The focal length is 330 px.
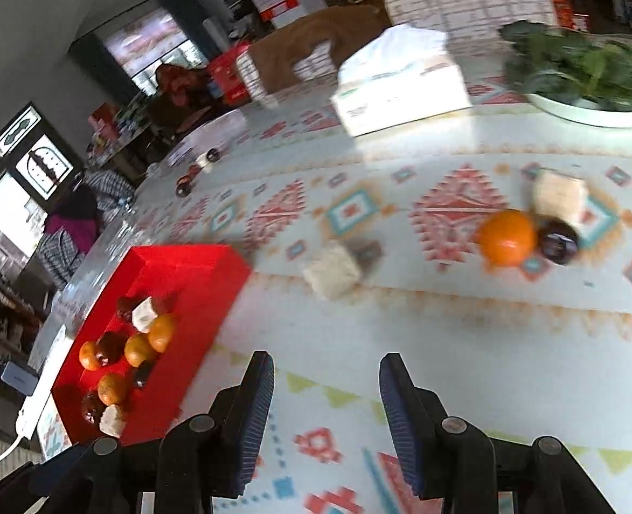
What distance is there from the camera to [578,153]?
0.635 ft

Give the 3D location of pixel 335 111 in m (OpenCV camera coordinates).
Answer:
(0.027, -0.214, 0.454)

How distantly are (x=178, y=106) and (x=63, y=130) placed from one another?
8.421ft

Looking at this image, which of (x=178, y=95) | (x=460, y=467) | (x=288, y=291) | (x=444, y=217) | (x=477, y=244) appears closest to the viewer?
(x=460, y=467)

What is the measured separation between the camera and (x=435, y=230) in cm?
22.0

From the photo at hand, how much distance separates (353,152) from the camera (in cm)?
34.5

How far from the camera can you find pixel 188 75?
3094mm

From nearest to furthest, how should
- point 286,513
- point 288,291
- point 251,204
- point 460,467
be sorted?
point 460,467 < point 286,513 < point 288,291 < point 251,204

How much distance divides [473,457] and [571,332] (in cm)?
11.8

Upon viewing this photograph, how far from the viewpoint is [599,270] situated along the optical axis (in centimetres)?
13.7

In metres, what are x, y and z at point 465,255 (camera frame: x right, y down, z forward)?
(0.095, -0.002, 0.195)

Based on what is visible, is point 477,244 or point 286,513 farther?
point 477,244

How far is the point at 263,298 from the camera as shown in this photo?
26.2 cm

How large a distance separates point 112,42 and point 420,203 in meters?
6.607

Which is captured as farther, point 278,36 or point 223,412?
point 278,36

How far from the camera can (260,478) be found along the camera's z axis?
0.160 m

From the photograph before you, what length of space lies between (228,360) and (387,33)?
37.0 cm

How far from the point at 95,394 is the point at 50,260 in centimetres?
102.6

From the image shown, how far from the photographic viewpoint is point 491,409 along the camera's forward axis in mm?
130

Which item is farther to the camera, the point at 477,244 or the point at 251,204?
the point at 251,204

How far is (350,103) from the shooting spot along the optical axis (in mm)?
325

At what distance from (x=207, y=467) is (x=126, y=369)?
11.55 inches

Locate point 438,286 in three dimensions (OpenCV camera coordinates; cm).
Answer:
(7.4, 1.7, 19.1)
